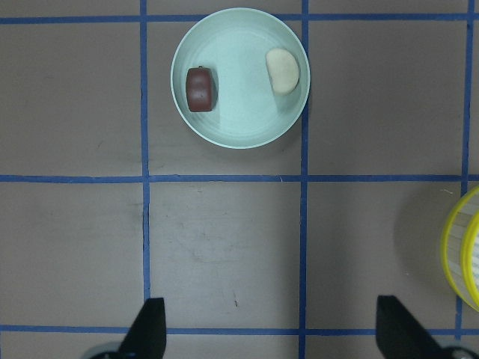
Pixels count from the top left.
From the camera's view, a person staring at the cream bun seen at 283,71 hears 'look at the brown bun seen at 200,88'. Which way do they turn, right or left? Answer in JSON.
=> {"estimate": "left"}
Suppose an object were set at the exact midpoint of the cream bun seen at 283,71 and the brown bun seen at 200,88. Would it show up left of the cream bun seen at 283,71 in the image? Answer in JSON.
=> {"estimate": "yes"}
